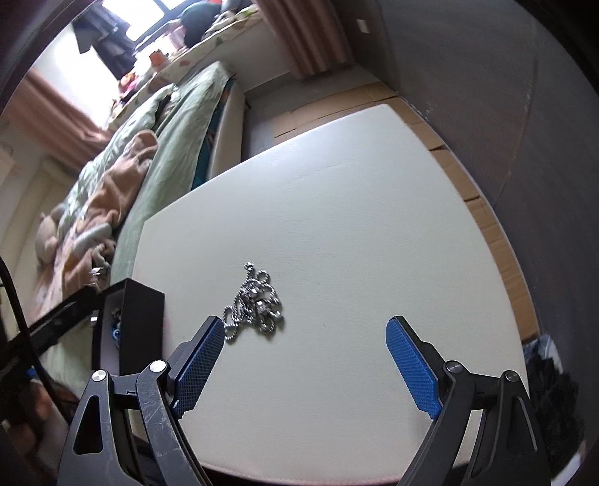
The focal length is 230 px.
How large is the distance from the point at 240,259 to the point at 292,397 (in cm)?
13.6

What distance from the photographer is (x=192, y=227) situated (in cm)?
27.9

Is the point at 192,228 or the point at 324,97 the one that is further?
the point at 324,97

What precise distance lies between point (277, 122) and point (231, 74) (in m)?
0.538

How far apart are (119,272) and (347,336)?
42.0 centimetres

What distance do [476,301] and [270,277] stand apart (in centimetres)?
16.6

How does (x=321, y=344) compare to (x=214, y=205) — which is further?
(x=214, y=205)

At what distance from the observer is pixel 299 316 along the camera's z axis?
175 mm

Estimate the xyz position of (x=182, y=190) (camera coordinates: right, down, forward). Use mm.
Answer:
(-296, -164, 495)

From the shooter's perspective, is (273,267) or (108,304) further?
(108,304)

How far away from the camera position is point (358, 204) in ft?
0.631

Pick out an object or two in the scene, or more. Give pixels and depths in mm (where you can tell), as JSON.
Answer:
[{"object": "table", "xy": [356, 224], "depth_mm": 186}, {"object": "bunched silver chain", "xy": [257, 305]}, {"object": "box", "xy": [140, 321], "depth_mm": 202}]

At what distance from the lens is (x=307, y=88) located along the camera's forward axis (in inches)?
47.48

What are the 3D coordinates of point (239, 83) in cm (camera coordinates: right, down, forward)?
(-45.3, -124.6, 125.9)

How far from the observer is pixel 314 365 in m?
0.154

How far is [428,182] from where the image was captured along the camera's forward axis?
0.171 meters

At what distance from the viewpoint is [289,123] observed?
108.8 centimetres

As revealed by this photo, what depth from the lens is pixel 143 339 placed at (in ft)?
0.654
